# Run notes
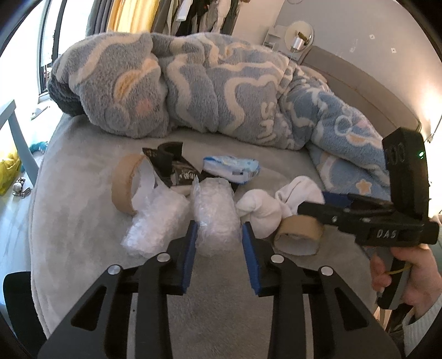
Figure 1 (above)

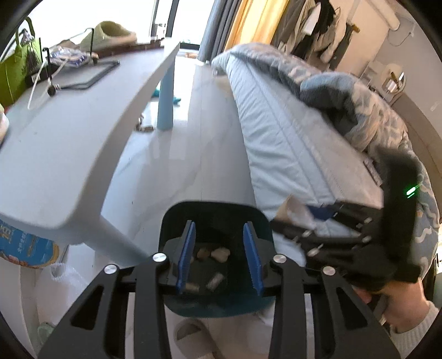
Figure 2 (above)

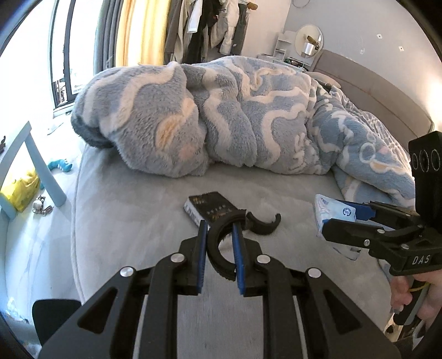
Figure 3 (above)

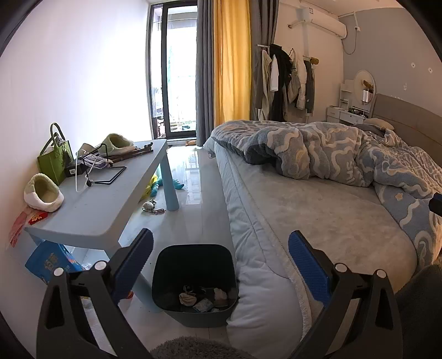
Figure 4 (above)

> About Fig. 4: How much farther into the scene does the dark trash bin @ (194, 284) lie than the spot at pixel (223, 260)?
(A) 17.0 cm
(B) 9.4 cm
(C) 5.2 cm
B
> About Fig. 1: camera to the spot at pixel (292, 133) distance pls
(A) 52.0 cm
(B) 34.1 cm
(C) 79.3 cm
B
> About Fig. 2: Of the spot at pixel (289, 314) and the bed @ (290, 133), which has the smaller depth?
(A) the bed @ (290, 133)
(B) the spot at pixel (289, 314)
B
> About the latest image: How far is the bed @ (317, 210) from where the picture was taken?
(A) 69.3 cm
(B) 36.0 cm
B
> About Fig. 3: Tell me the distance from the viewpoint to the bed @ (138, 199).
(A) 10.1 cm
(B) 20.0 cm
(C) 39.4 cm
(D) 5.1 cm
B
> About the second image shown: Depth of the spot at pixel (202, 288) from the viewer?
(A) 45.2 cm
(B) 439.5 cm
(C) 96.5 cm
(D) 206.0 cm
A
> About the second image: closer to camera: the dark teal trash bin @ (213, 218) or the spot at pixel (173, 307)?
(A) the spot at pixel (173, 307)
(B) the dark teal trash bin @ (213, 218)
A
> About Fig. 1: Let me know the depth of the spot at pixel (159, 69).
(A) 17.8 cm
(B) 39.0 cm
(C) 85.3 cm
A
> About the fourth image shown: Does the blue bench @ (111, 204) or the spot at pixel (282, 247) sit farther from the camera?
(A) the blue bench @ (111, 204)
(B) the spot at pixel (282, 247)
A
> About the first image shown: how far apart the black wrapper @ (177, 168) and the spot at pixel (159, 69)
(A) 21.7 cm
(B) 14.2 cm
B
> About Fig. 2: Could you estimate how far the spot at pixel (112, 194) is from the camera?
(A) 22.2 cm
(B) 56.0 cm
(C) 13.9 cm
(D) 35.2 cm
B
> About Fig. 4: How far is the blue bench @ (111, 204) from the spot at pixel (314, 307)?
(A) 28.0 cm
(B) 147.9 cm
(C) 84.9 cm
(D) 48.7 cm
D
